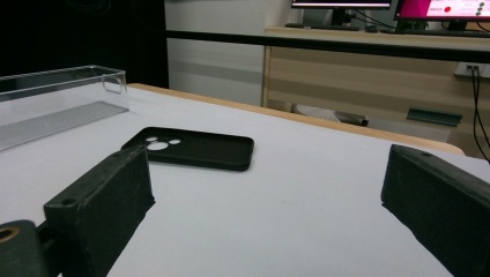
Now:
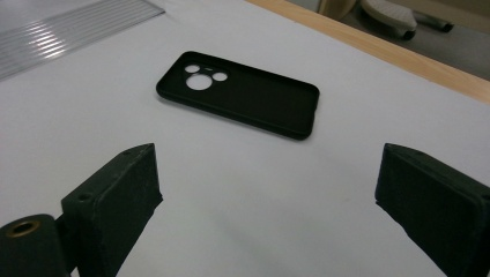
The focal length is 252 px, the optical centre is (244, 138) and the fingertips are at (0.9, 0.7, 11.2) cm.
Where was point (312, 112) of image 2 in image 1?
[249, 153]
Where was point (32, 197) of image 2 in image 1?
out of view
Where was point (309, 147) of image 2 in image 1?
[249, 175]
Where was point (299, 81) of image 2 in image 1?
[237, 136]
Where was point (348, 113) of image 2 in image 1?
[278, 152]
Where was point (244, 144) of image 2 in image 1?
[197, 178]
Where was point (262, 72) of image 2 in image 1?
[208, 134]
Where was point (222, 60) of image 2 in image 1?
[175, 130]
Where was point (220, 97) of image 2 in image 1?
[175, 152]
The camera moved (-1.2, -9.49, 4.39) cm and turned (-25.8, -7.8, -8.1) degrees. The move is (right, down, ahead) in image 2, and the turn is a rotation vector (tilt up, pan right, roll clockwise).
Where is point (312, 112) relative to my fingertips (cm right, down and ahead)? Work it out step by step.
Same point in image 1: (249, 153)
Lens distortion: small
With the camera's turn undone = (249, 153) rotated by (25.8, 7.8, 8.1) degrees = (292, 37)
Parallax in y = 37 - 112 = -75 px
Pixels from centre = 37 - 138 = -101 px
Depth = (focal length * move down - pixels from centre * move ahead) / parallax = (252 * (-9.49) - (-101) * 4.39) / (-75) = (-2391.48 - (-443.39)) / (-75) = -1948.09 / (-75) = 26.0 cm
Right of the camera = (x - centre x) * depth / focal length = (312 - 244) * 26.0 / 252 = 7.0 cm
Down from the camera = (y - centre y) * depth / focal length = (112 - 138) * 26.0 / 252 = -2.7 cm
Offset = (right, down, depth) - fingertips = (7.0, -2.7, 26.0) - (0.9, 0.7, 11.2) = (6.1, -3.4, 14.8) cm
Would the fingertips close on that exact spot? no
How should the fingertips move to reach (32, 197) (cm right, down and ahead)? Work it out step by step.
Same point in image 1: out of view, so can't triangulate
Depth ~ 19.2 cm
Right of the camera ~ -16.3 cm
Down from the camera ~ 4.6 cm
Offset = (right, down, depth) - fingertips = (-16.3, 4.6, 19.2) - (0.9, 0.7, 11.2) = (-17.2, 3.9, 8.0) cm
Would the fingertips close on that exact spot? no
